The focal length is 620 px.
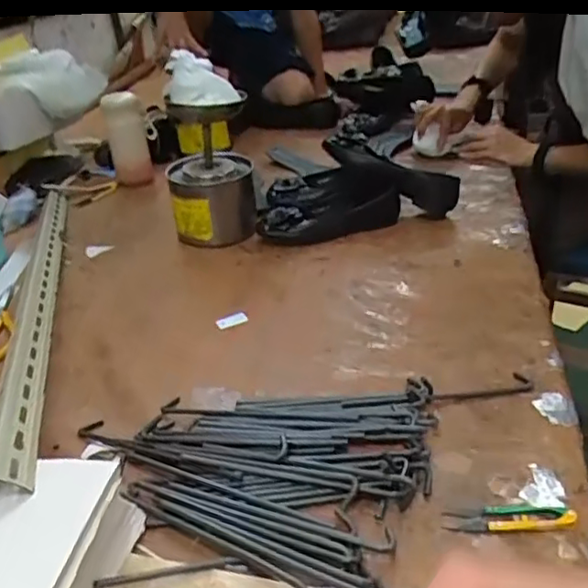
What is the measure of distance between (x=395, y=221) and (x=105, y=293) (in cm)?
48.4

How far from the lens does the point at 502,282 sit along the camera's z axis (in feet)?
2.719

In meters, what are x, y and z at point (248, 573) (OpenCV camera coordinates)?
(-0.035, 0.215, 0.479)

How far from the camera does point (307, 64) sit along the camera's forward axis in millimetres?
1569

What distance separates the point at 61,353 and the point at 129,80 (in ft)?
5.033

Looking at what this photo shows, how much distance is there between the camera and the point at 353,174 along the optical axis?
103.0 centimetres

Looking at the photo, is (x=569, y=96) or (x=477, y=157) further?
(x=477, y=157)

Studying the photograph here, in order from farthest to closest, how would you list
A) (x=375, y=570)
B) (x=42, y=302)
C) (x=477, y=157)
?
(x=477, y=157), (x=42, y=302), (x=375, y=570)

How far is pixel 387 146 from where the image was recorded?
1.302m

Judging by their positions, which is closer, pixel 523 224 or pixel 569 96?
pixel 523 224

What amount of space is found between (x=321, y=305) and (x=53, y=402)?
0.344 m

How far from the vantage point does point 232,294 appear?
0.859 meters

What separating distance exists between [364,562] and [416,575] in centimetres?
4.0

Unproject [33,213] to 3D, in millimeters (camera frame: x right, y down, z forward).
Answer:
(-480, -148, 1146)

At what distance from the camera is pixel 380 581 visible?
0.465 m

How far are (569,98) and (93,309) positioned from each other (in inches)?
35.28

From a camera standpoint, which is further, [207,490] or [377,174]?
[377,174]

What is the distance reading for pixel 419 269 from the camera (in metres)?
0.883

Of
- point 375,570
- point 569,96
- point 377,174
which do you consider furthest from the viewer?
point 569,96

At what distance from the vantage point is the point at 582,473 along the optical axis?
1.836 feet

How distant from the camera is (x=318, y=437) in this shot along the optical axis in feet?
1.939

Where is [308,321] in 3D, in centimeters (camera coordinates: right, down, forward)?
(1.8, 3.6, 79.4)

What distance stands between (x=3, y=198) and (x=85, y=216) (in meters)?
0.147
